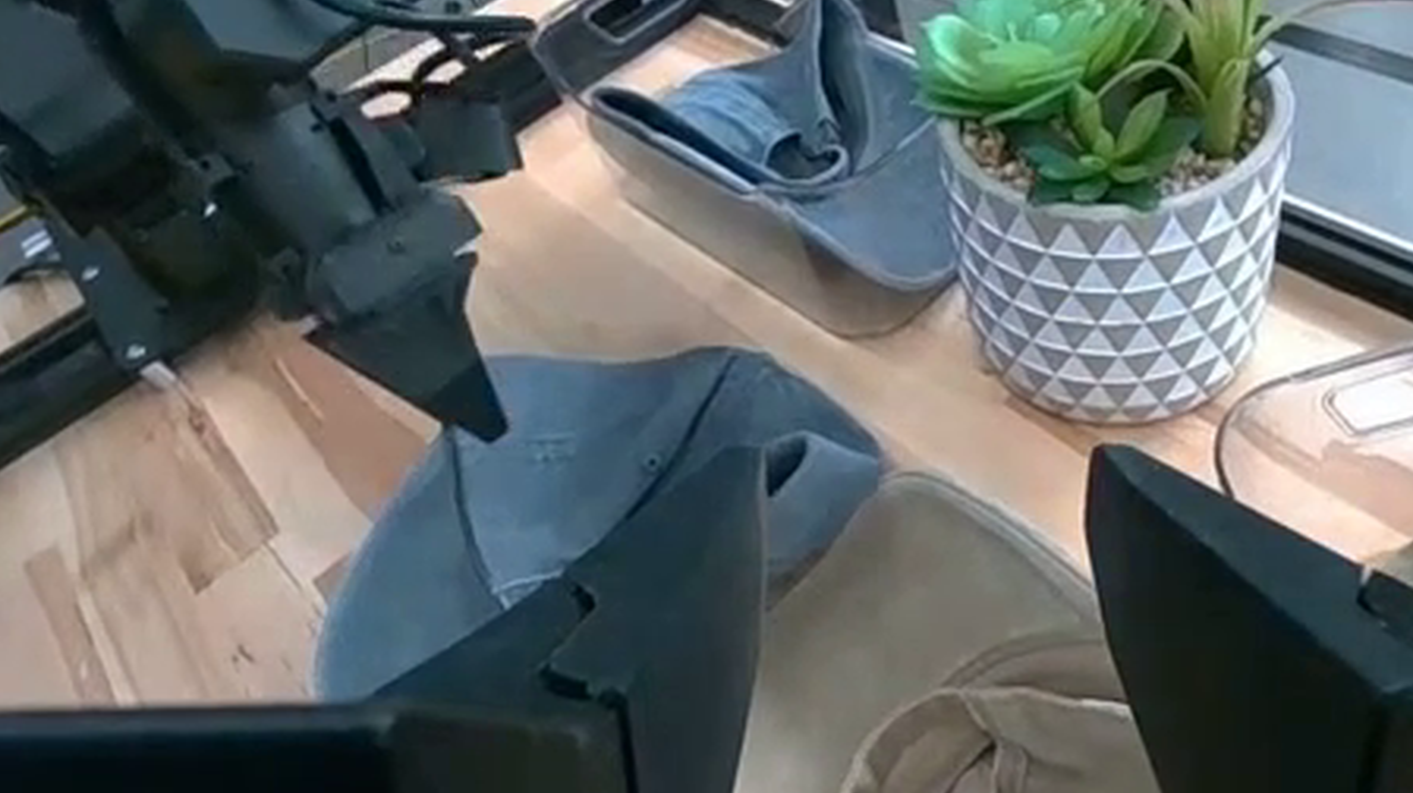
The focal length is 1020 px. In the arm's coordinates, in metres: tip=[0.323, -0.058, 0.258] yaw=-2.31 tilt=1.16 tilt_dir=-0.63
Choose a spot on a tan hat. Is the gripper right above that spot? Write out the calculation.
Tan hat: pixel (986, 684)
Spot straight below the gripper: below the picture
Offset right in the picture ≈ -0.024 m
Offset up in the picture ≈ 0.085 m
Picture right, in the arm's axes = (cos(yaw), sin(yaw)) = (cos(-2.31), sin(-2.31)) = (-0.674, -0.739)
Picture up, in the arm's axes = (-sin(yaw), cos(yaw)) = (0.739, -0.674)
Move = offset right × picture right + offset up × picture up = -0.024 × (-0.674, -0.739) + 0.085 × (0.739, -0.674) = (0.079, -0.040) m
Target = tip + move = (0.323, -0.058) + (0.079, -0.040) = (0.402, -0.098) m
Distance to move = √(0.079² + (-0.040)²) = 0.089 m
Lined up (within 0.02 m)? 0.089 ≥ 0.02, so no
